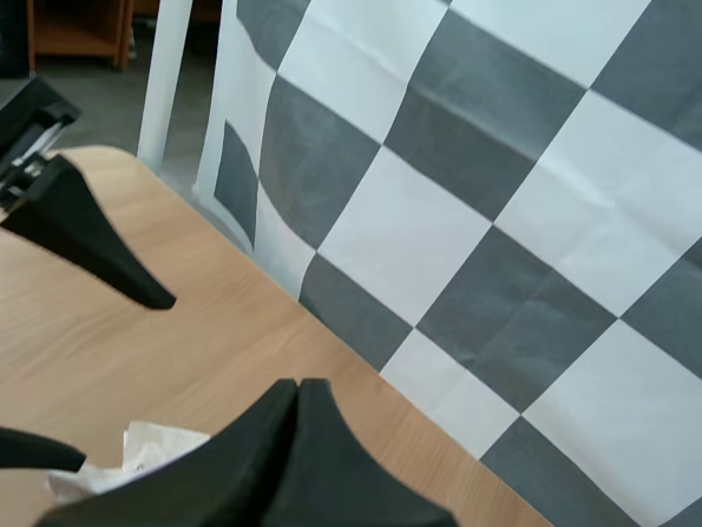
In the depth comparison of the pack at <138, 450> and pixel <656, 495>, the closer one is the pack at <138, 450>.
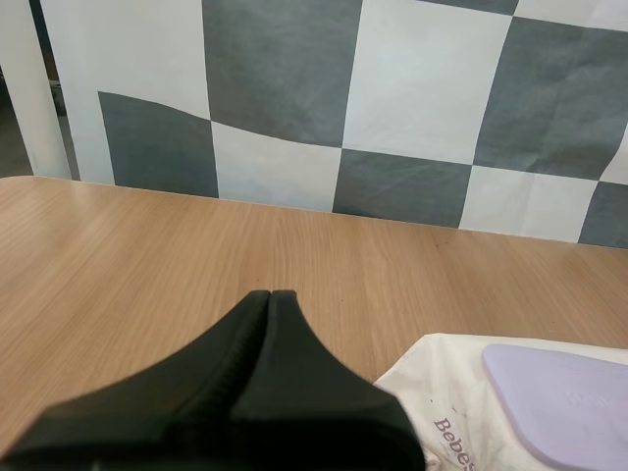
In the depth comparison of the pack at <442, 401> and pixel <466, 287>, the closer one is the pack at <442, 401>.
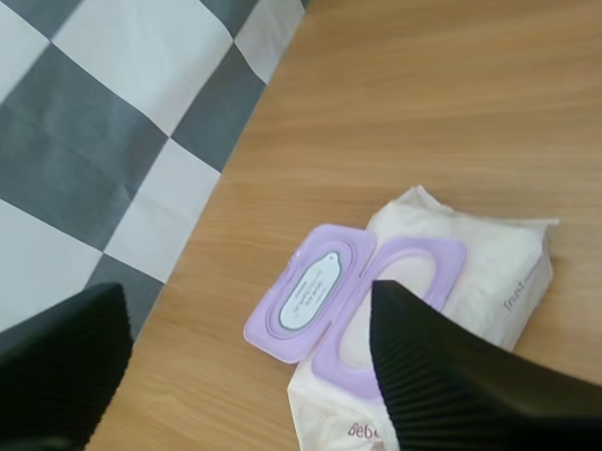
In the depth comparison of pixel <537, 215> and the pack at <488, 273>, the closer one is the pack at <488, 273>.
